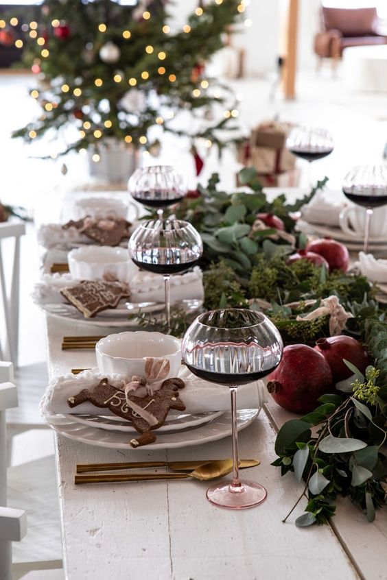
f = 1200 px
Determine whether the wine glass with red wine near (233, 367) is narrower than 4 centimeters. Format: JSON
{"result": false}
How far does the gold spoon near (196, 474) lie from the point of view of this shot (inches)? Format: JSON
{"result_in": 53.9}
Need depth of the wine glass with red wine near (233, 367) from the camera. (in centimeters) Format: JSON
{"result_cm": 129.0}
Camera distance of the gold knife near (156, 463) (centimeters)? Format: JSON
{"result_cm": 139.0}
